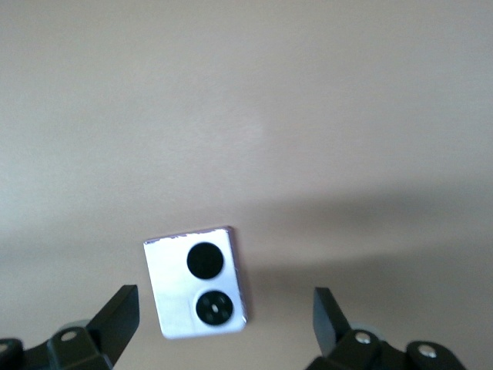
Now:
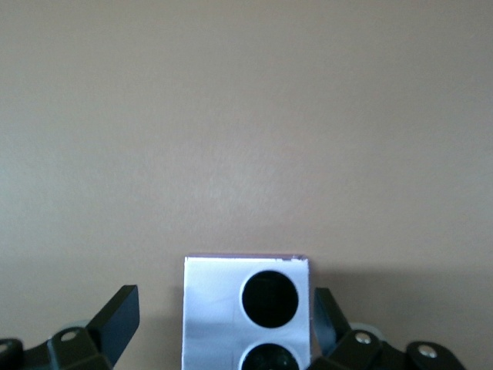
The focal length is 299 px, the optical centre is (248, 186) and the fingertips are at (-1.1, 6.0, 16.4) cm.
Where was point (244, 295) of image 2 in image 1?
[188, 261]
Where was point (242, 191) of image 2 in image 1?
[177, 187]
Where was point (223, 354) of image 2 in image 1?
[182, 301]
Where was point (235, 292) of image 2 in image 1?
[182, 260]
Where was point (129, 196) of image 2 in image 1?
[96, 204]
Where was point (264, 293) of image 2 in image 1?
[201, 257]
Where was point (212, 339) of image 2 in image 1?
[173, 294]
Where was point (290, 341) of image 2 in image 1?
[223, 286]
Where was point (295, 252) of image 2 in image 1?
[221, 224]
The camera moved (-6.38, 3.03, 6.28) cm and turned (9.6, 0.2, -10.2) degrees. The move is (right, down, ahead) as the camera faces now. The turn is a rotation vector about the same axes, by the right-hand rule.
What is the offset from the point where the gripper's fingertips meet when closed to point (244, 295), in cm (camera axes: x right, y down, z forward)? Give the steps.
Same point in image 1: (188, 261)
Lens distortion: small
With the camera's turn undone = (188, 261) rotated by (-9.6, -0.2, 10.2) degrees = (166, 304)
Shift in x = 166 - 244 = -78 px
Pixels from centre = 166 - 248 = -82 px
Depth = (focal length * move right - pixels from centre * move ahead) / shift = (299 * (-6.38) - (-82) * 6.28) / (-78) = (-1907.62 - (-514.96)) / (-78) = -1392.66 / (-78) = 17.9 cm
Right of the camera = (x - centre x) * depth / focal length = (244 - 248) * 17.9 / 299 = -0.2 cm
Down from the camera = (y - centre y) * depth / focal length = (295 - 186) * 17.9 / 299 = 6.5 cm
Offset = (right, down, depth) - fingertips = (-0.2, 6.5, 17.9) - (-1.1, 6.0, 16.4) = (0.9, 0.5, 1.5) cm
Between the fingers? maybe
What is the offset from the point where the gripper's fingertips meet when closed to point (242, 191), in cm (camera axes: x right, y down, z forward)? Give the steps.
Same point in image 1: (177, 187)
Lens distortion: small
With the camera's turn undone = (177, 187) rotated by (-9.6, -0.2, 10.2) degrees = (172, 224)
Shift in x = 172 - 242 = -70 px
Pixels from centre = 172 - 248 = -76 px
Depth = (focal length * move right - pixels from centre * move ahead) / shift = (299 * (-6.38) - (-76) * 6.28) / (-70) = (-1907.62 - (-477.28)) / (-70) = -1430.34 / (-70) = 20.4 cm
Right of the camera = (x - centre x) * depth / focal length = (242 - 248) * 20.4 / 299 = -0.4 cm
Down from the camera = (y - centre y) * depth / focal length = (191 - 186) * 20.4 / 299 = 0.3 cm
Offset = (right, down, depth) - fingertips = (-0.4, 0.3, 20.4) - (-1.1, 6.0, 16.4) = (0.7, -5.7, 4.0) cm
Between the fingers? no
